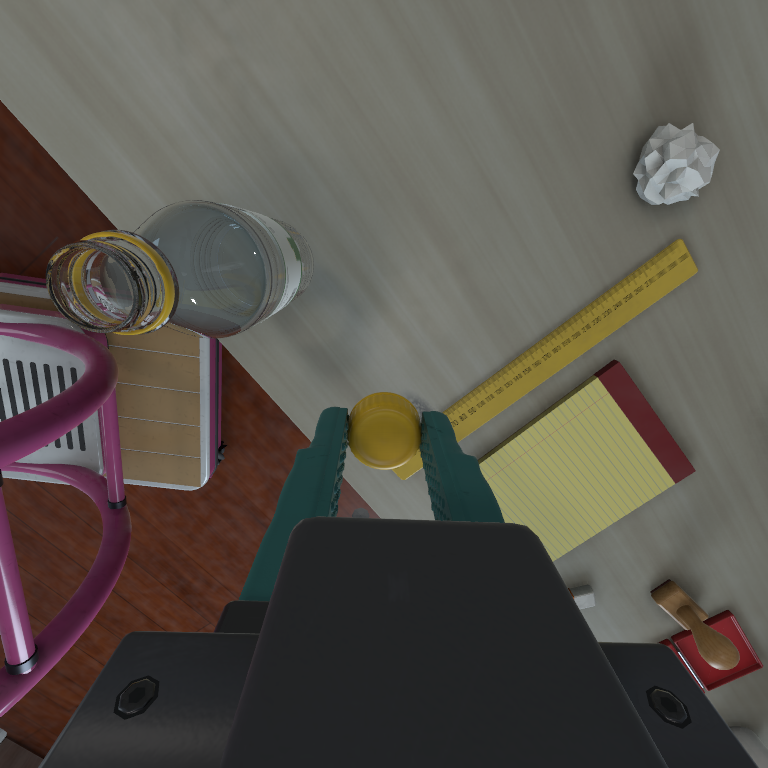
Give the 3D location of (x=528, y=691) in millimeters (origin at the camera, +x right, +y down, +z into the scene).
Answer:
(11, 24, 30)

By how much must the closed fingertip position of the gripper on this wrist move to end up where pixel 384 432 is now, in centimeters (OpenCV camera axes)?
(0.0, 0.1, -1.2)

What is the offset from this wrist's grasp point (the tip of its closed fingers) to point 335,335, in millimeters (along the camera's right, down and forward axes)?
(-42, -60, 163)

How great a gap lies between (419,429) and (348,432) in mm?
29

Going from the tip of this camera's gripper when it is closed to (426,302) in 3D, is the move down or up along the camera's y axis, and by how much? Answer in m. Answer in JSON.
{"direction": "up", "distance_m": 0.087}

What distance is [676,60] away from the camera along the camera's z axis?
27.0cm

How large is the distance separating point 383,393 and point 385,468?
31 millimetres

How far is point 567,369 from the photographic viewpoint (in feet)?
1.132

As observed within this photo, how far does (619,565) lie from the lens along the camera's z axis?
0.422m

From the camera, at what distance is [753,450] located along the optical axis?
0.377 metres

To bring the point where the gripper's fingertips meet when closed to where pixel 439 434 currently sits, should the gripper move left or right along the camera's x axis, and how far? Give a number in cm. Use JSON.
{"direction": "right", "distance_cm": 2.1}

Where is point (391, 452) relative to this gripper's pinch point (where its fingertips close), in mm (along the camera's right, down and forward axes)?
(3, 10, -9)

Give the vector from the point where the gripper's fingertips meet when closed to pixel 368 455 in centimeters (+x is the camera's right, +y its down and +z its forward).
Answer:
(-0.6, 1.1, -0.9)

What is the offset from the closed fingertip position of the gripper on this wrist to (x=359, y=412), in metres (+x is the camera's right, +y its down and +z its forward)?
(-0.010, -0.007, -0.013)

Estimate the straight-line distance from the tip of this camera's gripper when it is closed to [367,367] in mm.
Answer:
177

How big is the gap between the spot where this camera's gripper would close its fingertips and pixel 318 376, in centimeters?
18.6

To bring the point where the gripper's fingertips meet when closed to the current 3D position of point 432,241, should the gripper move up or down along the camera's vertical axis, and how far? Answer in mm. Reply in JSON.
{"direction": "up", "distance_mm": 132}

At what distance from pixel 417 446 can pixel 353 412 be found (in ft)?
0.098

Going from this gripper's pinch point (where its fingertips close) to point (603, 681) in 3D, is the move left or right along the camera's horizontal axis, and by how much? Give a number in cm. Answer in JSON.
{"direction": "right", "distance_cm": 1.8}

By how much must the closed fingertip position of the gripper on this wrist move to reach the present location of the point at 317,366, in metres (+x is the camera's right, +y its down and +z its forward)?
(-0.059, -0.034, 0.172)
